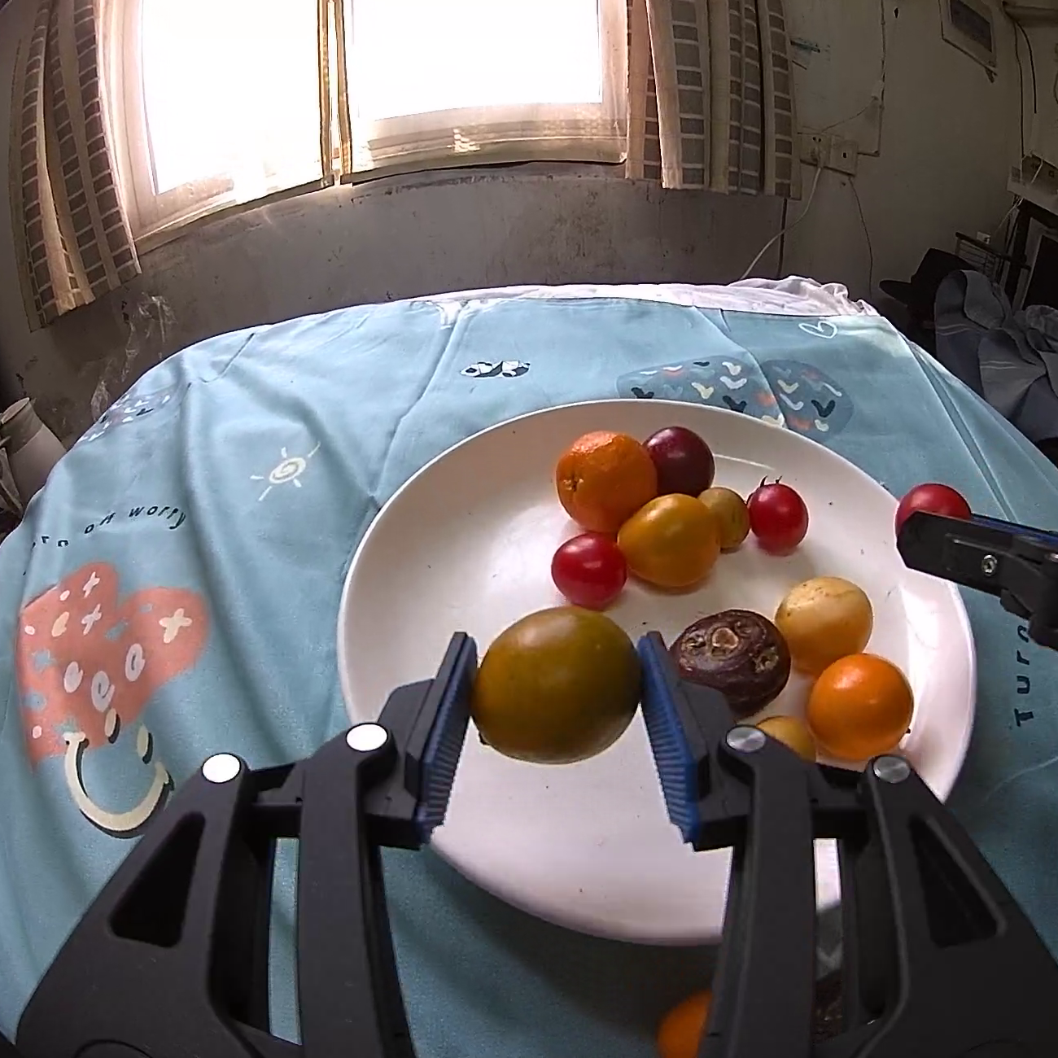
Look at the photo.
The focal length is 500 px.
Relative to the photo, should the dark brown fruit at (732, 663) be pushed down or up so it arrives at the light blue patterned cloth at (229, 488)? -> up
The white plate at (424, 561) doesn't move. Which way, right or left, does the dark brown fruit at (732, 663) need to travel in the image to reach it? -> left
i need to know: does the light blue patterned cloth at (229, 488) go farther from the camera or closer to the camera when it's moved to the dark brown fruit at (732, 663)? -> closer
Does the green-brown tomato at (556, 685) have a width below 5 cm? -> Yes
relative to the light blue patterned cloth at (229, 488), is the green-brown tomato at (556, 685) left or right in the picture? -> right
Would a robot that picked up the dark brown fruit at (732, 663) and carried it to the green-brown tomato at (556, 685) need to move it farther from the camera or closer to the camera? -> closer
Does the white plate at (424, 561) lie closer to the camera than the green-brown tomato at (556, 685), or farther from it? -> farther
